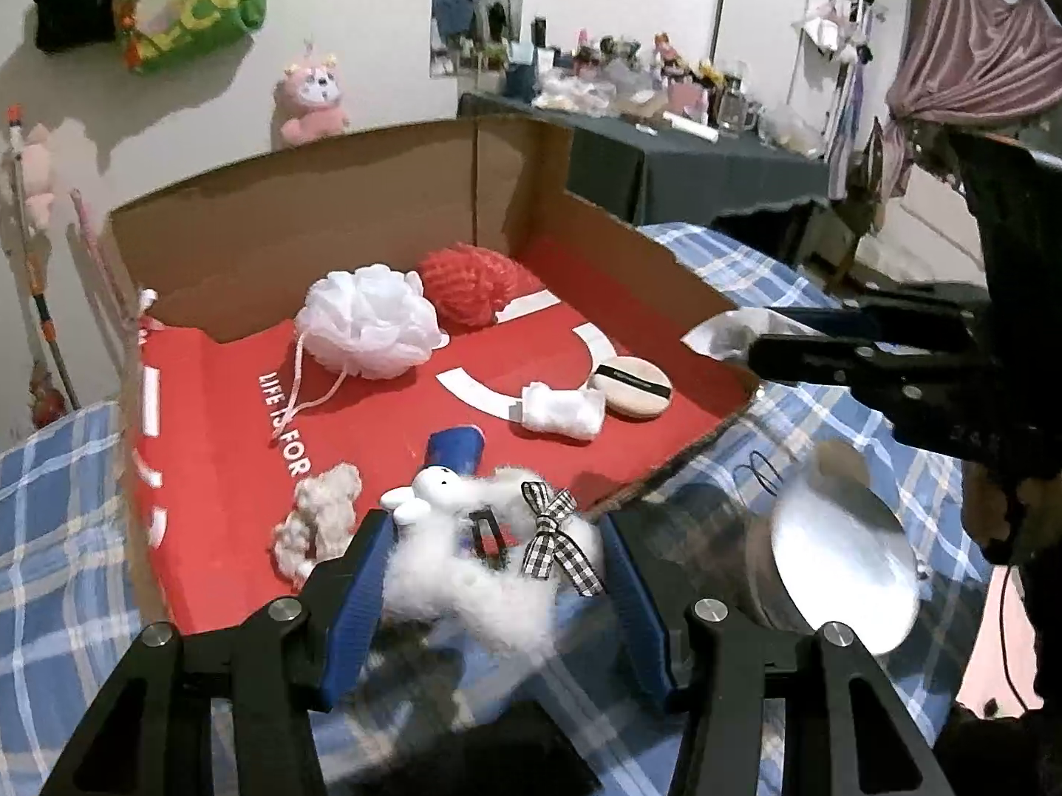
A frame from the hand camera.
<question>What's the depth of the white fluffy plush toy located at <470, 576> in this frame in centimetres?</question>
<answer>~10.1cm.</answer>
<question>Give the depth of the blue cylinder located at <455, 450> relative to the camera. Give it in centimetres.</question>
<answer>~23.9cm.</answer>
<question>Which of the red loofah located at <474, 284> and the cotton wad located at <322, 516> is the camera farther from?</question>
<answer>The red loofah.</answer>
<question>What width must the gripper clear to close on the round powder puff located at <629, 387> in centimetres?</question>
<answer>~5.7cm.</answer>
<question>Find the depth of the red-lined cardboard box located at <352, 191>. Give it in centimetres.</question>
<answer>~30.1cm.</answer>
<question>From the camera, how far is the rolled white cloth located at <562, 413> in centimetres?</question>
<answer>~26.5cm.</answer>
